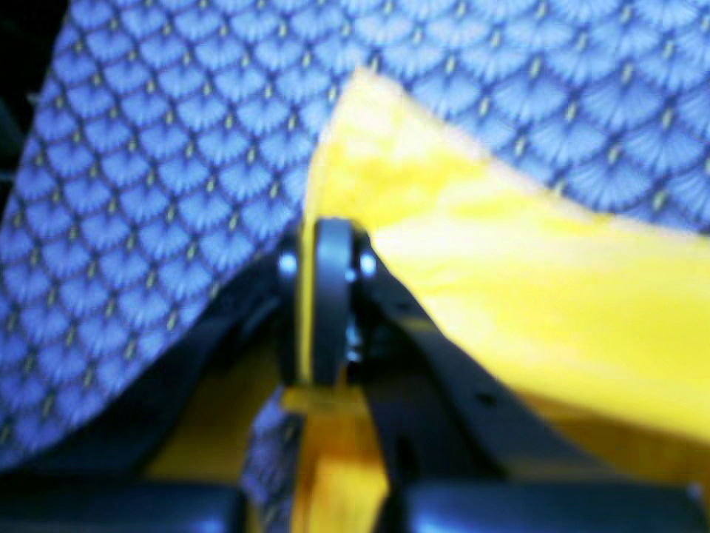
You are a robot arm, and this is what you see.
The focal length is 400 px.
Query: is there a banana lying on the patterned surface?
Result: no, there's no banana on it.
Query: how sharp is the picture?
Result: pretty blurry, especially up close
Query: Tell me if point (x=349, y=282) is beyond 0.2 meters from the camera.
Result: Nope
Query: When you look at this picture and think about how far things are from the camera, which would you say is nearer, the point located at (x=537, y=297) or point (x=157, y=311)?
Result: The point located at (x=537, y=297)
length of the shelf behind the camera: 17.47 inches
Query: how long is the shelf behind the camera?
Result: the shelf is 17.47 inches long.
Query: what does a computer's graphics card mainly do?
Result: renders images for the display
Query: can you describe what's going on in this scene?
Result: a dark gripper is reaching in from the bottom of the view, right up against something bright yellow that looks like fabric. behind it is a blue surface covered in a repeating fan or scale pattern. the whole shot is a bit blurry.
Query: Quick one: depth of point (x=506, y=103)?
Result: 0.206 meters
